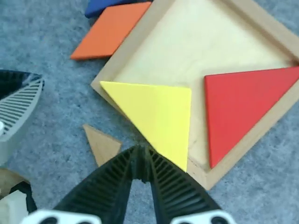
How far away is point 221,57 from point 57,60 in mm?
129

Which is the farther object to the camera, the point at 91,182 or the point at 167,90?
the point at 167,90

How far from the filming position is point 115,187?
3.54 inches

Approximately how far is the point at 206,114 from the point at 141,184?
7.7cm

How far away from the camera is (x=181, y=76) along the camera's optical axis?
15.9 cm

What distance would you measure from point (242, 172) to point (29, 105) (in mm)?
156

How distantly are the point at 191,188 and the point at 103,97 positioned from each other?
100mm

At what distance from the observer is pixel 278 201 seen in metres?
0.159

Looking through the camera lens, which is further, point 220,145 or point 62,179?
point 62,179

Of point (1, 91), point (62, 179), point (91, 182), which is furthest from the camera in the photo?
point (62, 179)

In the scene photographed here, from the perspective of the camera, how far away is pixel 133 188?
6.75 inches

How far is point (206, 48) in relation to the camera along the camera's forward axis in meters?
0.156

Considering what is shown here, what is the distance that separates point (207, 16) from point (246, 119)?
79 millimetres

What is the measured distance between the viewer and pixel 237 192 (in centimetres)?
16.2

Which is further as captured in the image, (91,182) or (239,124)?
(239,124)

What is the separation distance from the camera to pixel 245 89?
147mm

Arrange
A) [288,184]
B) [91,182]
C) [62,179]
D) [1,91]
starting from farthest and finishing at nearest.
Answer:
[62,179] → [288,184] → [1,91] → [91,182]

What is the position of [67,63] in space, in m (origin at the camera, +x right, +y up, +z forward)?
(-0.071, 0.040, 0.171)

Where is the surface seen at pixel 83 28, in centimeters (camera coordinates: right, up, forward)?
(-5.6, 6.7, 16.8)

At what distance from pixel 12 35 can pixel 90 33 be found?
0.073m

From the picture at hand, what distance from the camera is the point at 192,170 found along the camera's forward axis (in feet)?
0.513

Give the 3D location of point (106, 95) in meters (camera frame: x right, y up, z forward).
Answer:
(-0.037, 0.013, 0.161)

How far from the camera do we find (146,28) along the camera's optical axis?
15.4cm
